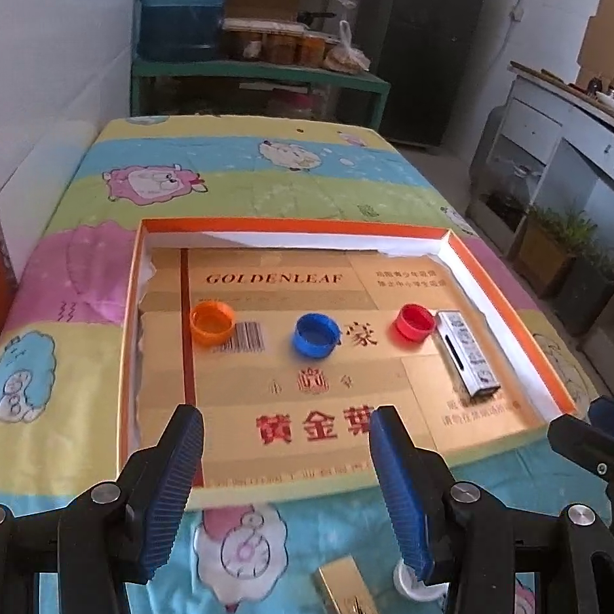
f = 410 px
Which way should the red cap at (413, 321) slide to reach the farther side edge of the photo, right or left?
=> left
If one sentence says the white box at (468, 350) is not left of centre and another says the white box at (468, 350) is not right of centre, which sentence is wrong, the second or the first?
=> the second
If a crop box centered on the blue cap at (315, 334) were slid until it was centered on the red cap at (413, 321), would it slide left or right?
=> right
